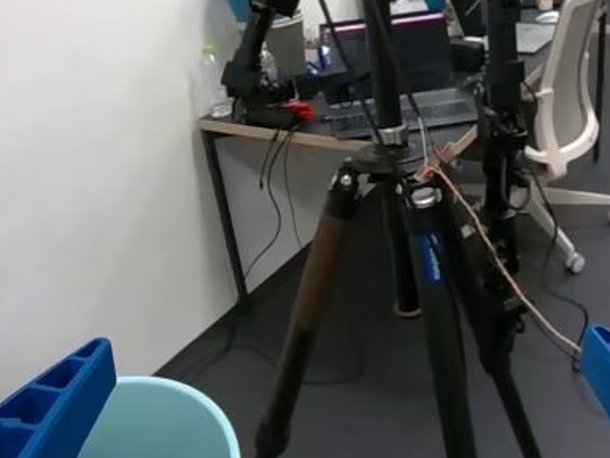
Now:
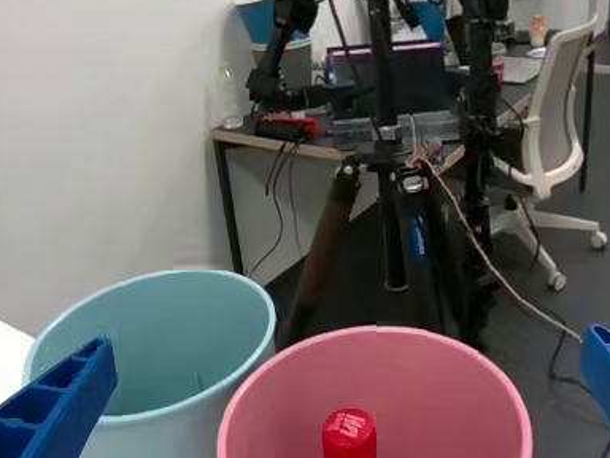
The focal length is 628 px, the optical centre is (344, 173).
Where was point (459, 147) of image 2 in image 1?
[471, 128]
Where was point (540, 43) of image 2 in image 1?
[549, 7]
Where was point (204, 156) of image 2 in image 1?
[191, 148]
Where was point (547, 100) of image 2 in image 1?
[560, 70]
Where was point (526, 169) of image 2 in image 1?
[540, 146]
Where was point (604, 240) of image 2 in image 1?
out of view
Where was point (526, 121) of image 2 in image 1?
[539, 94]
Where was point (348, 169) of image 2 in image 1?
[346, 179]
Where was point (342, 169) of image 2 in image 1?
[338, 179]
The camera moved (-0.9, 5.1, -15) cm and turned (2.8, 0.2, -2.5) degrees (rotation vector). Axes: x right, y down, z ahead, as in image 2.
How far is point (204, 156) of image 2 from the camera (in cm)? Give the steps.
Match in image 1: (191, 148)
Lens distortion: small
Corrected for the turn = (191, 148) rotated by (-2.8, -0.2, 2.5) degrees = (189, 172)
Parallax in y = 172 − 156 = 16 px
Pixels from centre = 172 − 173 = -1 px
Depth = (focal length × move down − pixels from centre × move ahead) / parallax = (628 × 5.1 − (-1) × (-15)) / 16 = (3202.8 − 15) / 16 = 3187.8 / 16 = 199.2 cm
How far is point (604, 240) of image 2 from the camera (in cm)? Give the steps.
Match in image 1: out of view, so can't triangulate
Estimated depth ≈ 245.3 cm
